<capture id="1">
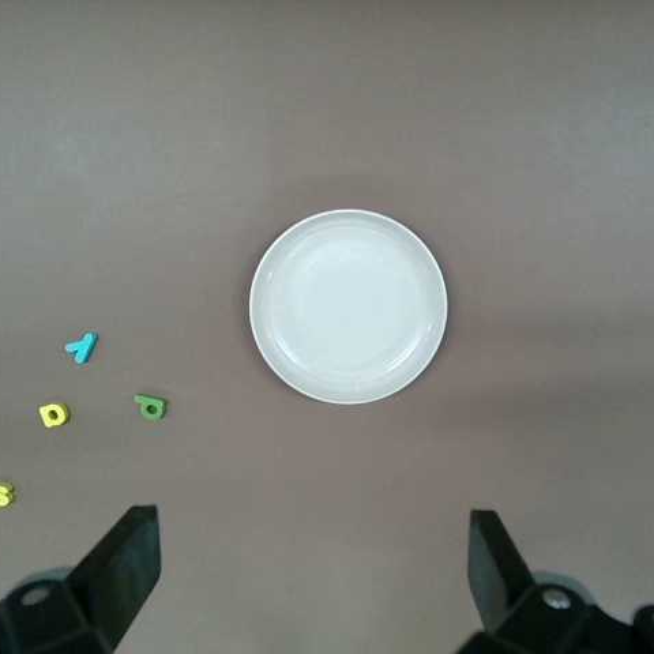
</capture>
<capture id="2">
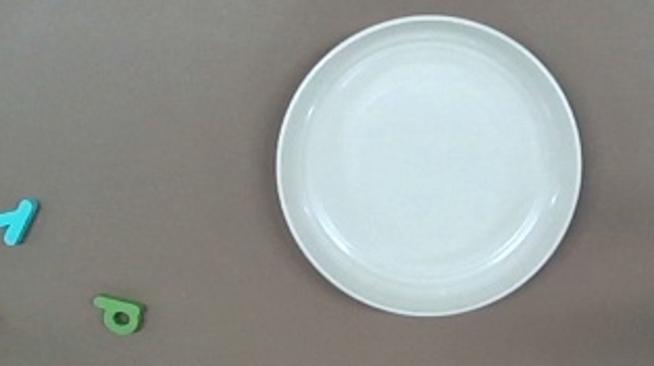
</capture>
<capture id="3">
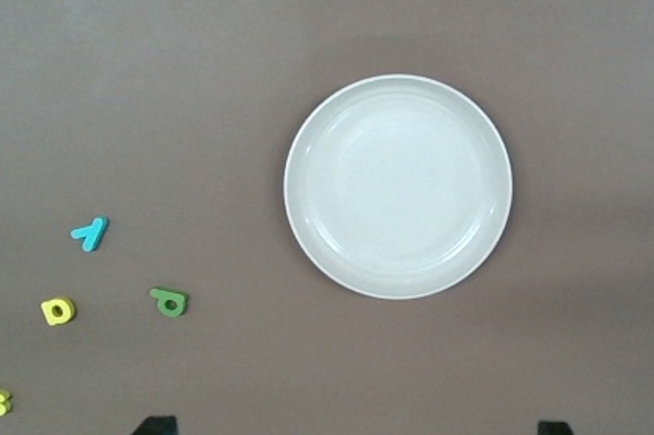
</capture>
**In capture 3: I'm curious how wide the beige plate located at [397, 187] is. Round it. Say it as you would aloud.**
Twenty centimetres.

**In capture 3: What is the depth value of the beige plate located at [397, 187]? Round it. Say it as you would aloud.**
Fifty-five centimetres.

